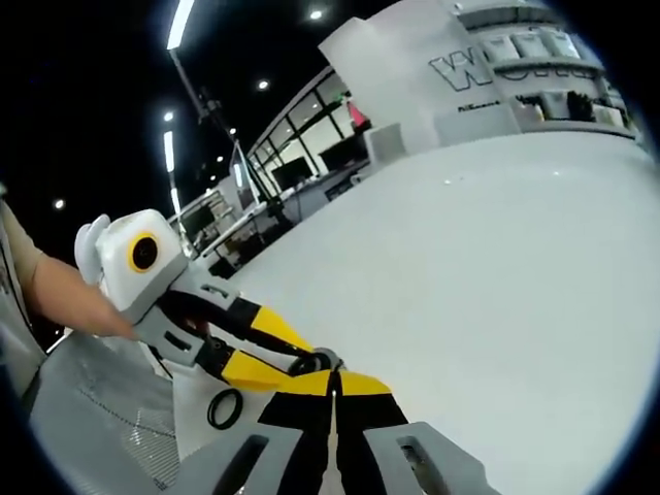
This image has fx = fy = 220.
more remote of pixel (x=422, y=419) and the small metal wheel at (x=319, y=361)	small metal wheel at (x=319, y=361)
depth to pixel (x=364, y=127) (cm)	207.6
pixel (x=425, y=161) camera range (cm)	67.2
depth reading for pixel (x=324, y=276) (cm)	28.6
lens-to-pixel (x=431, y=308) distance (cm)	15.3
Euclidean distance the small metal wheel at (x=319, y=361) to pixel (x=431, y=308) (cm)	9.1
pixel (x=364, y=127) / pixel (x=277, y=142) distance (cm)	230.4
